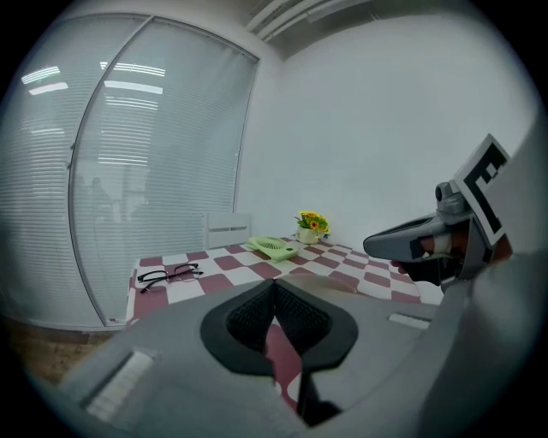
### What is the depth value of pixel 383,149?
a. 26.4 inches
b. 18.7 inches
b. 18.7 inches

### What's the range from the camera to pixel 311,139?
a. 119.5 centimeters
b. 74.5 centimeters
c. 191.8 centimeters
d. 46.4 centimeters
b. 74.5 centimeters

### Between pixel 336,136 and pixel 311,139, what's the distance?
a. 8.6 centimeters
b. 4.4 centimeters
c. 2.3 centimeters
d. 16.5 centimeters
d. 16.5 centimeters

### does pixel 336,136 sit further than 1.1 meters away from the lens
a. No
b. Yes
a. No

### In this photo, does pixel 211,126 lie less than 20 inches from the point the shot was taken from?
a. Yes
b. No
b. No

